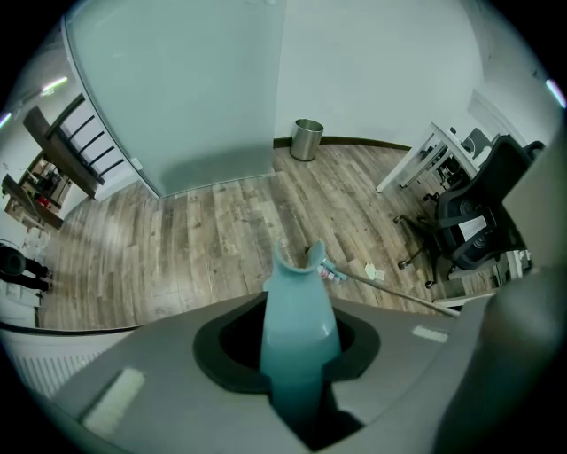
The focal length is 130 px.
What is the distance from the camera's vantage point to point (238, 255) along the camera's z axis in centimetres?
69.7

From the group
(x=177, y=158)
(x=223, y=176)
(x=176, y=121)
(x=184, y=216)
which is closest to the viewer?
(x=176, y=121)

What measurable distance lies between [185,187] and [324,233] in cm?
101.3

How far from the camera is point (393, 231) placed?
88.2cm

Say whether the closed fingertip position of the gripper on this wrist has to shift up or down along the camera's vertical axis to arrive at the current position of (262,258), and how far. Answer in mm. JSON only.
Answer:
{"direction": "down", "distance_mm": 116}

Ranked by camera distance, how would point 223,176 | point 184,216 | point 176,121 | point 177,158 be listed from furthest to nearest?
point 223,176
point 184,216
point 177,158
point 176,121

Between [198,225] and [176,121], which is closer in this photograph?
[176,121]

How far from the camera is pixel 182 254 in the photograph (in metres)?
0.656

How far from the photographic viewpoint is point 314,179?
3.285 feet

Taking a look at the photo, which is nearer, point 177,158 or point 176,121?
point 176,121

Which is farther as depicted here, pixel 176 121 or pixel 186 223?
pixel 186 223

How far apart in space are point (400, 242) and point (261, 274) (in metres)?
1.055

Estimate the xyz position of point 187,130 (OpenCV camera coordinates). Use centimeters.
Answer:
(-50.0, -50.6, 51.7)

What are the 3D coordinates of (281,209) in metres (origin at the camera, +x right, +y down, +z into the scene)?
(-0.010, -0.113, 0.850)

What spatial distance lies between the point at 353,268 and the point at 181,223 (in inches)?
43.95

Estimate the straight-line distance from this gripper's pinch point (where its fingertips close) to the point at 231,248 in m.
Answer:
0.670

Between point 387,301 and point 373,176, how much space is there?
1.133 m

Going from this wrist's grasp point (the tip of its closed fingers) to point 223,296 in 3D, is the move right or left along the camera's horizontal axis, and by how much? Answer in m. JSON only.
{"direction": "left", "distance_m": 0.307}

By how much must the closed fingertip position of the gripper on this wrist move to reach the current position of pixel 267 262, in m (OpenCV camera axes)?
(-0.093, 0.139, 0.589)

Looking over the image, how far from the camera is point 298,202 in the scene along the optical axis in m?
0.888

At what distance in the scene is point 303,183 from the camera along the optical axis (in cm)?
96.8

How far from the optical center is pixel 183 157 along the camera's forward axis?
631mm

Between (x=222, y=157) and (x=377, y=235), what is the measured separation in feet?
3.868

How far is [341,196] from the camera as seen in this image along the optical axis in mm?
960

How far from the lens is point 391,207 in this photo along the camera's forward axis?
3.252 feet

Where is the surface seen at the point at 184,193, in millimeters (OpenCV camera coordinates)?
(-715, -245, 829)

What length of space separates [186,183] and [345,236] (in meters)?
1.143
